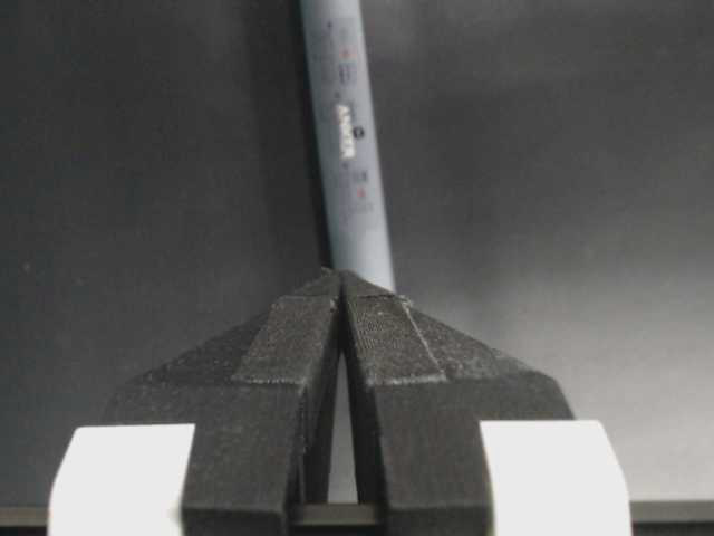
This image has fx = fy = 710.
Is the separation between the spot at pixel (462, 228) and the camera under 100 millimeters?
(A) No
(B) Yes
(A) No
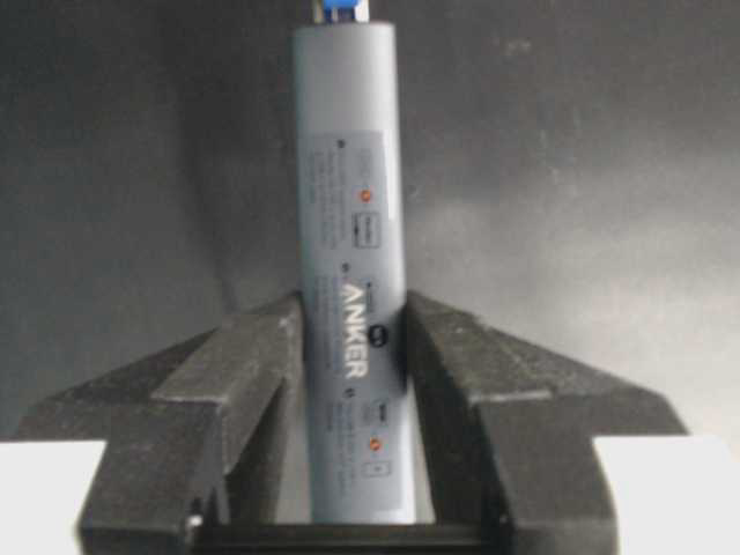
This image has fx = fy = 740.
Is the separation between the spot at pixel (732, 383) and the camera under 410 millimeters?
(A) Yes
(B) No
(A) Yes
